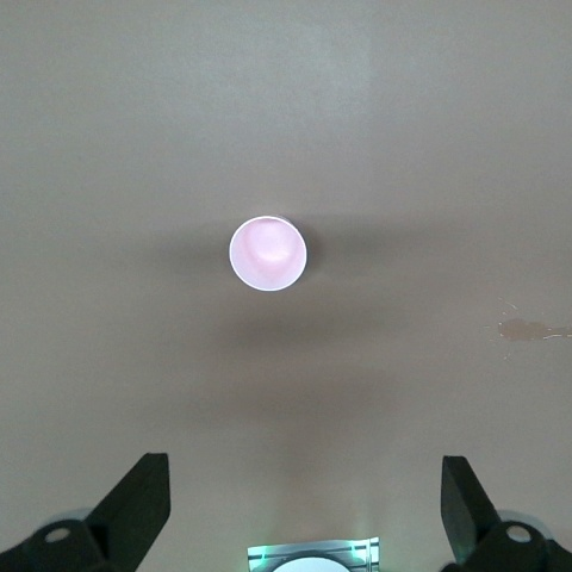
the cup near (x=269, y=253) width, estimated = 3 in
